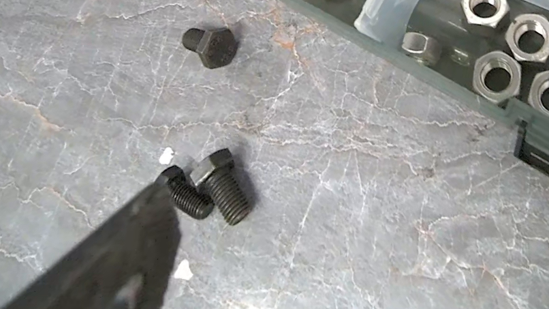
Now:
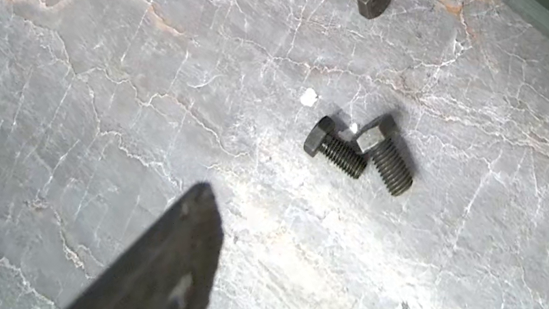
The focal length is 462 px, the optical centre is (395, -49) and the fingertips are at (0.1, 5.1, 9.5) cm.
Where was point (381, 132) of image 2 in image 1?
[213, 163]
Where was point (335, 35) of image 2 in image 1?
[190, 94]
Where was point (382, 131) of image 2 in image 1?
[213, 163]
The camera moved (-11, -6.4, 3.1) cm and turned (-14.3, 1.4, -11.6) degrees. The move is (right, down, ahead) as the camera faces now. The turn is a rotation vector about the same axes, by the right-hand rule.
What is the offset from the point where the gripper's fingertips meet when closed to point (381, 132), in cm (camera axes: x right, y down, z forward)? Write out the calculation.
Match in image 1: (213, 163)
Lens distortion: small
Corrected for the turn = (213, 163) rotated by (14.3, -1.4, 11.6) degrees = (187, -1)
Parallax in x = 187 - 381 = -194 px
Pixels from centre = 187 - 395 = -208 px
Depth = (focal length · move right - pixels from centre · move ahead) / parallax = (462 · (-11) - (-208) · 3.1) / (-194) = (-5082 - (-644.8)) / (-194) = -4437.2 / (-194) = 22.9 cm
Right of the camera ≈ -0.7 cm
Down from the camera ≈ 8.3 cm
Offset = (right, down, depth) - fingertips = (-0.7, 8.3, 22.9) - (0.1, 5.1, 9.5) = (-0.8, 3.2, 13.4) cm
If I closed now, would that point be between the fingertips? no
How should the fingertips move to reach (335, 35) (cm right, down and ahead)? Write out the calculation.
Match in image 1: (190, 94)
Lens distortion: small
Corrected for the turn = (190, 94) rotated by (14.3, -1.4, 11.6) degrees = (171, -68)
Parallax in x = 171 - 335 = -164 px
Pixels from centre = 171 - 395 = -224 px
Depth = (focal length · move right - pixels from centre · move ahead) / parallax = (462 · (-11) - (-224) · 3.1) / (-164) = (-5082 - (-694.4)) / (-164) = -4387.6 / (-164) = 26.8 cm
Right of the camera ≈ -3.5 cm
Down from the camera ≈ 4.5 cm
Offset = (right, down, depth) - fingertips = (-3.5, 4.5, 26.8) - (0.1, 5.1, 9.5) = (-3.6, -0.6, 17.3) cm
If I closed now, would that point be between the fingertips? no
